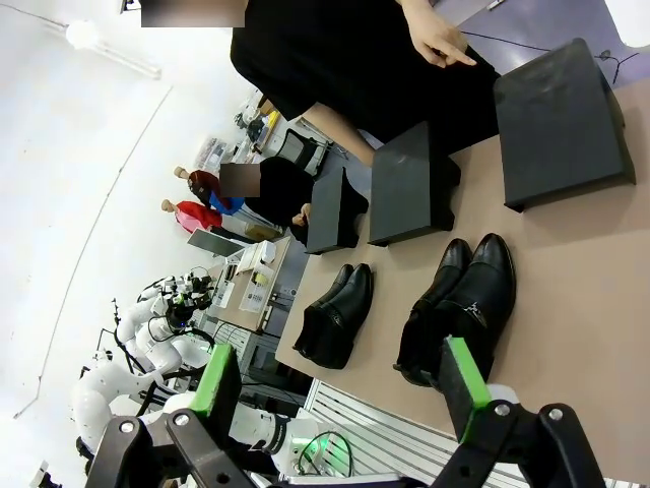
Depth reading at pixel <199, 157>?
Estimated at 559 centimetres.
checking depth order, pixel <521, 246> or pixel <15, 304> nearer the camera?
That would be pixel <521, 246>.
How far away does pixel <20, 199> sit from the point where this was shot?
It's 405 centimetres away.
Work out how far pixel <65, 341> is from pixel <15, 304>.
93 centimetres or so.
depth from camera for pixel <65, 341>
It's roughly 408 centimetres from the lens.
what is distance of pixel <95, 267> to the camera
456 centimetres or so.
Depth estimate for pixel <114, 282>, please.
Roughly 466 centimetres from the viewpoint.
